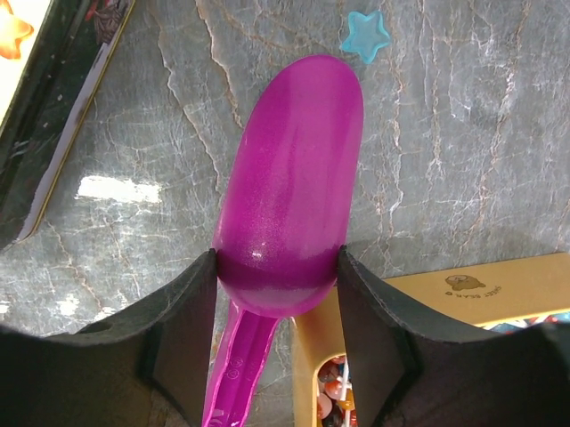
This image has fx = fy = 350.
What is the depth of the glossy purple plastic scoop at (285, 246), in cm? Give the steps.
Actual size: about 5.1 cm
Endpoints: (217, 229), (336, 259)
Apparent size = sqrt((336 - 217)^2 + (259 - 229)^2) = 123 px
Depth = focal length * actual size / apparent size = 350 * 5.1 / 123 = 14.5 cm
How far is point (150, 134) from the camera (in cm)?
15.1
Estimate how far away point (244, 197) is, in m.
0.138
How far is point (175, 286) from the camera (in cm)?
10.6
